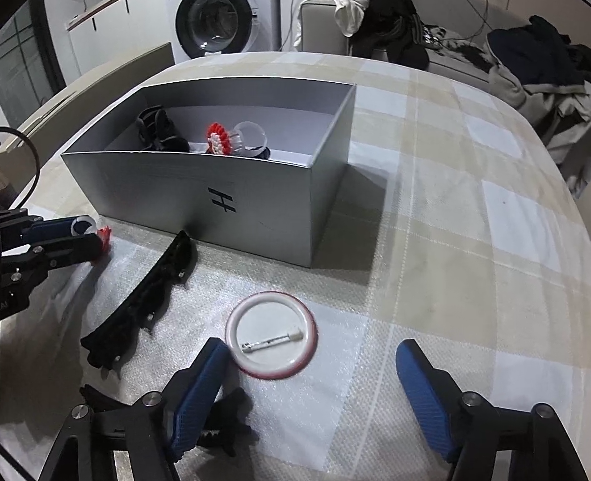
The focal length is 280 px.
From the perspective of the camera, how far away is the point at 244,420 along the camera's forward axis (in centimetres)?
9.8

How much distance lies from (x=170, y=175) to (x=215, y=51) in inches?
55.21

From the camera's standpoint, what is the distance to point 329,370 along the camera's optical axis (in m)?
0.112

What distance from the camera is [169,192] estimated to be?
131 mm

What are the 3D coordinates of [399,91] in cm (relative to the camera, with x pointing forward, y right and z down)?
(30.1, 12.9, -19.6)

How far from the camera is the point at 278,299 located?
0.436ft

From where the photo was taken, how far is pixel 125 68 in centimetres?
41.4

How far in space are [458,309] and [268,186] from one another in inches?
4.52

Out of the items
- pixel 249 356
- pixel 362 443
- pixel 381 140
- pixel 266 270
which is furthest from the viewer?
pixel 381 140

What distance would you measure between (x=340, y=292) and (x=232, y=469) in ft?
0.328

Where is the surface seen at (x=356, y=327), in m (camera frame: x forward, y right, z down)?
(0.124, 0.029, 0.041)

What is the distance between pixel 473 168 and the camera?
202 millimetres

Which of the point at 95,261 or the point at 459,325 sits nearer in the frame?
the point at 459,325

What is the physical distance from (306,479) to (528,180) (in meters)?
0.305

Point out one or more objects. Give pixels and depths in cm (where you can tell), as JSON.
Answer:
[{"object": "long black scalloped headband", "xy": [145, 298], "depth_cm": 12.8}, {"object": "washing machine", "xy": [221, 16]}, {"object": "grey box", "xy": [234, 200], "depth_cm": 12.1}, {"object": "black clip", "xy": [221, 428], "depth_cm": 9.1}]

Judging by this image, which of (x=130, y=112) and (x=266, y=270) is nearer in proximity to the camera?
(x=266, y=270)

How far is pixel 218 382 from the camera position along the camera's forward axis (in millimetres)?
96

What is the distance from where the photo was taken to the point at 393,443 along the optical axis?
0.088m
